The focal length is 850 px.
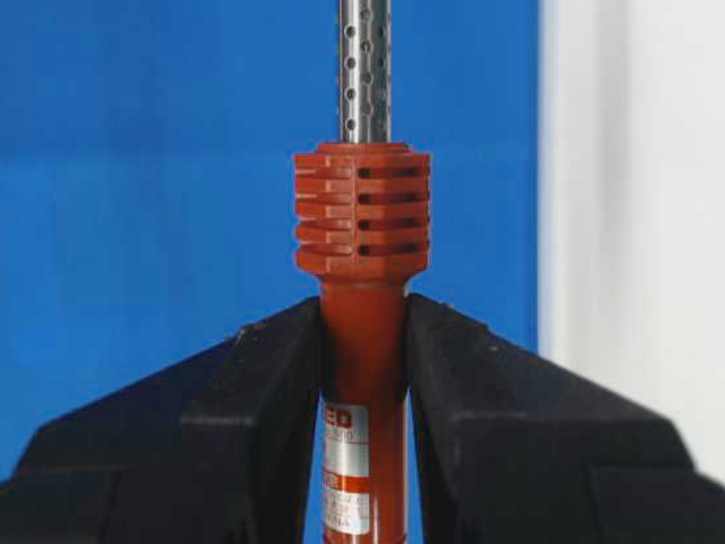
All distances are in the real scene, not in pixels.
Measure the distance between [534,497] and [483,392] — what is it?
20 millimetres

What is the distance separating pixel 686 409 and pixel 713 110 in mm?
115

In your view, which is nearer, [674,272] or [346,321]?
[346,321]

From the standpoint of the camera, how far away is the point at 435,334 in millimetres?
124

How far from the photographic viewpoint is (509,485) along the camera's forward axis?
0.076m

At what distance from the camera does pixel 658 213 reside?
308 mm

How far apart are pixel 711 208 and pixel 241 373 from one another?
9.85 inches

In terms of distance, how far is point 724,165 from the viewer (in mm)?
303

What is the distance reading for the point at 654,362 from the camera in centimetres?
32.3

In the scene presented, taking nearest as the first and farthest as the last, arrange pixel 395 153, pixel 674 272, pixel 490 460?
pixel 490 460, pixel 395 153, pixel 674 272

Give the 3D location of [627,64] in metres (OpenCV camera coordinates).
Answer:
(0.092, -0.072, 0.294)

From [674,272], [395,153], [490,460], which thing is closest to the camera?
[490,460]

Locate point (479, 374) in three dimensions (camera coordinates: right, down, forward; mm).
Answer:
(14, 12, 101)

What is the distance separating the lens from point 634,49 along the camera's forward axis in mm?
293

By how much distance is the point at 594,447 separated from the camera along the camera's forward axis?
7.9 cm

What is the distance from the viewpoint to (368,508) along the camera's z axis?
154 millimetres

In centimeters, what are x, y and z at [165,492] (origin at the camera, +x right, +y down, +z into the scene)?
(-1.7, 1.9, 7.4)

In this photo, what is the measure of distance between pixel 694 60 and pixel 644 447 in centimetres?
24.8

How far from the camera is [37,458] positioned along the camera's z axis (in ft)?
0.261

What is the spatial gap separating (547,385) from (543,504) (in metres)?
0.024

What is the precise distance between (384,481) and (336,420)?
1.4 cm

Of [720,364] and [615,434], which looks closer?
[615,434]

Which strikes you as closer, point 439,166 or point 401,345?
point 401,345
